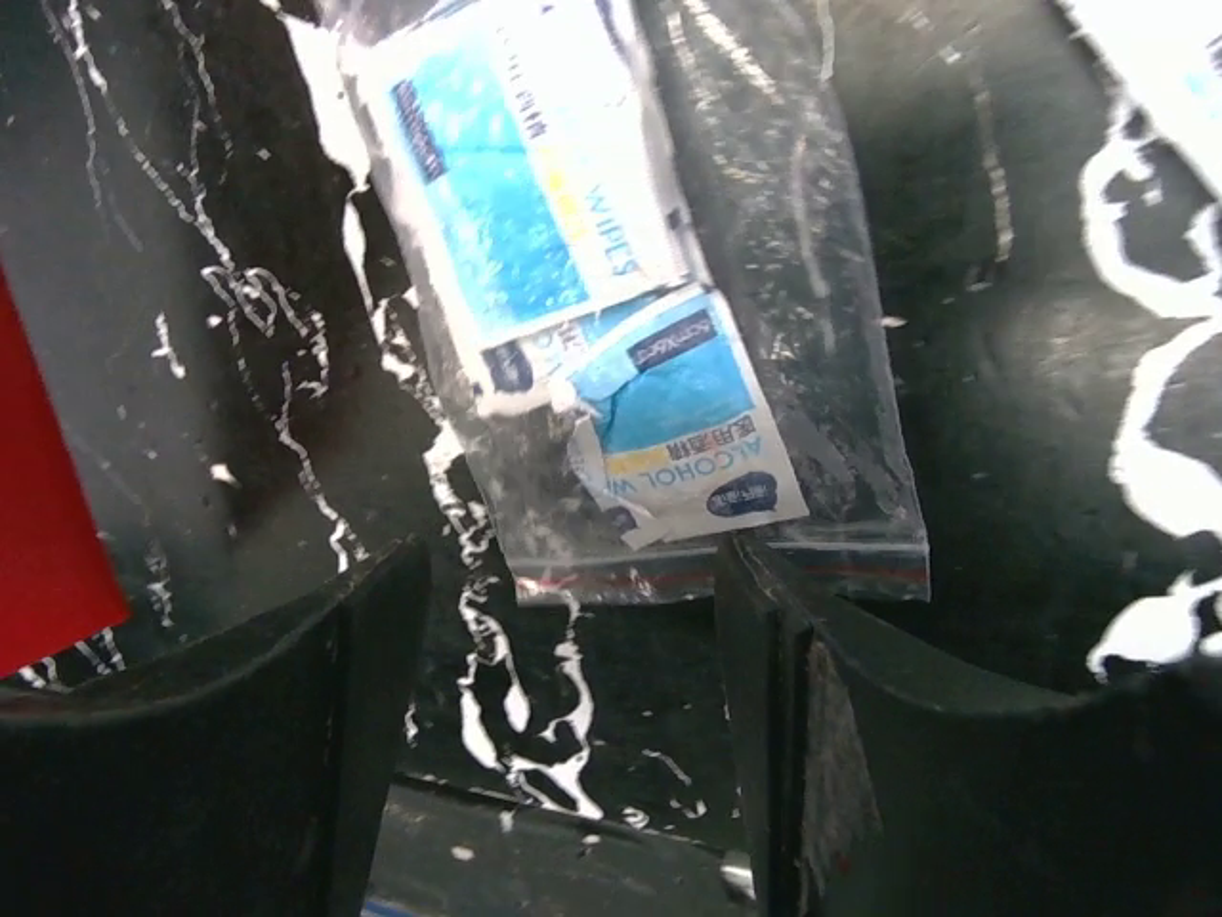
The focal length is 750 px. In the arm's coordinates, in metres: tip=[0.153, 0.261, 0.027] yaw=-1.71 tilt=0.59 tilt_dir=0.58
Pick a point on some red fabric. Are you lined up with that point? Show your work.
Red fabric: pixel (62, 593)
Spot straight below the gripper: (597, 520)
Offset right in the picture ≈ -0.124 m
Offset up in the picture ≈ -0.026 m
Picture right, in the arm's axes = (cos(yaw), sin(yaw)) = (cos(-1.71), sin(-1.71)) = (-0.139, -0.990)
Picture up, in the arm's axes = (-sin(yaw), cos(yaw)) = (0.990, -0.139)
Move = offset right * picture right + offset up * picture up = -0.124 * (-0.139, -0.990) + (-0.026) * (0.990, -0.139) = (-0.009, 0.126) m
Target = tip + move = (0.153, 0.261) + (-0.009, 0.126) = (0.144, 0.387) m
Distance to move = sqrt((-0.009)^2 + 0.126^2) = 0.126 m
Lined up (within 0.02 m)? 0.126 >= 0.02, so no
